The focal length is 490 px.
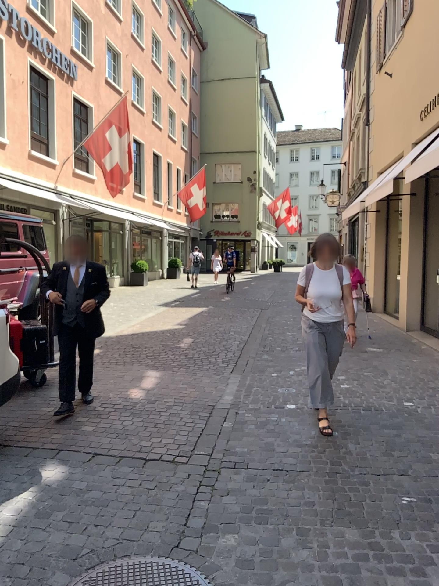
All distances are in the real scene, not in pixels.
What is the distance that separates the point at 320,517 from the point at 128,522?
3.64 ft

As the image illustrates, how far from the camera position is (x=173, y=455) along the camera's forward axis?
12.2 ft

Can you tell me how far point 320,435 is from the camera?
4.11 m

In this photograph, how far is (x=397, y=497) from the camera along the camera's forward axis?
3.07m

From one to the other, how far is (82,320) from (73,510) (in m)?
2.08

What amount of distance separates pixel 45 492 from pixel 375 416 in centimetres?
289

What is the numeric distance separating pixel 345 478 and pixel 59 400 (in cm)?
269

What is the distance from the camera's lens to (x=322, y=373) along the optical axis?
176 inches

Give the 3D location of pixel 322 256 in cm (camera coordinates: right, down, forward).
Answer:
(91, -31, 436)

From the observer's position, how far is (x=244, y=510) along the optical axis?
2949mm

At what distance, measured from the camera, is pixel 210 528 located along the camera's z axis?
9.06 ft

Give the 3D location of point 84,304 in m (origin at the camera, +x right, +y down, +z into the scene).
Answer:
(-1.28, 0.12, 4.62)

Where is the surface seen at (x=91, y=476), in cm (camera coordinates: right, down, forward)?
(-88, 126, 333)

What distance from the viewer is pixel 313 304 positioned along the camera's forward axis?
174 inches

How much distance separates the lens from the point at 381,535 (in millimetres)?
2658

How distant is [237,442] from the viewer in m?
4.00
